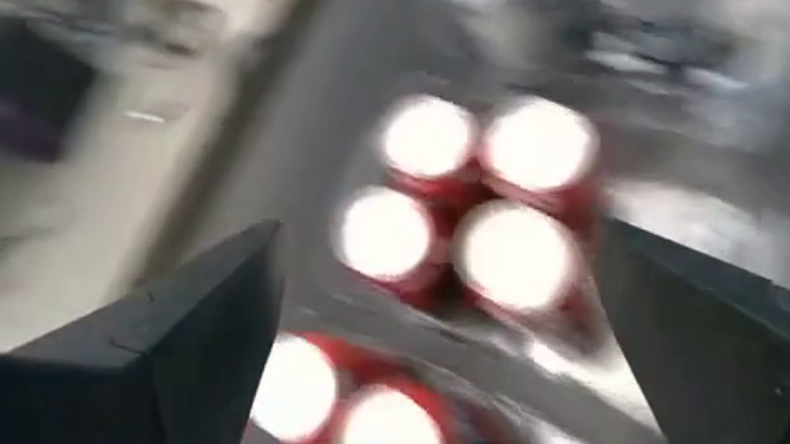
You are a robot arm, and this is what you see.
Give the along-axis distance from the fingertip plane to the red Coca-Cola can at (x=392, y=243). Use inches.
Answer:
~7.4 in
